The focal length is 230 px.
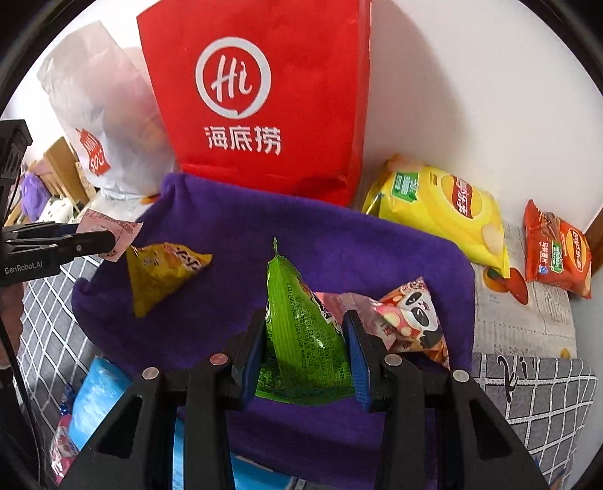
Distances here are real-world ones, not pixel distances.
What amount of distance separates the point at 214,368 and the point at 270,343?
0.04 meters

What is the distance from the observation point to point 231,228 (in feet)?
0.77

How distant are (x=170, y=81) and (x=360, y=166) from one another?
244 millimetres

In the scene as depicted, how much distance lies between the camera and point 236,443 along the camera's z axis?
110 mm

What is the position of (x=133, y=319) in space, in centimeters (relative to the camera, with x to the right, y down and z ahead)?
(-16.2, 5.9, 16.8)

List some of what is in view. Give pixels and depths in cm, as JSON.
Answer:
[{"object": "red paper bag", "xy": [260, 102], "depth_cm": 16.6}]

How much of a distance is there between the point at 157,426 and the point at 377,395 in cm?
7.1

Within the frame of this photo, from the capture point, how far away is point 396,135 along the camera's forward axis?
0.811ft

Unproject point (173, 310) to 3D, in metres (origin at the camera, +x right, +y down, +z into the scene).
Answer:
(-0.120, 0.048, 0.181)

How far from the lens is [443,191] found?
217mm

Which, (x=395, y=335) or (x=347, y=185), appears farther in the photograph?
(x=347, y=185)

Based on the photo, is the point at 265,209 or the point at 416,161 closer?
the point at 265,209

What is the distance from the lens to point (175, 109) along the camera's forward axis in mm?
191

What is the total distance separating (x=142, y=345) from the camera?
0.509 feet

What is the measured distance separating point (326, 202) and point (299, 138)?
0.07 meters

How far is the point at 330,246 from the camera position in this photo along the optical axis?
0.21 m

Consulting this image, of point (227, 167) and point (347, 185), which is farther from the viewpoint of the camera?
point (227, 167)

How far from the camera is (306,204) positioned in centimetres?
21.7
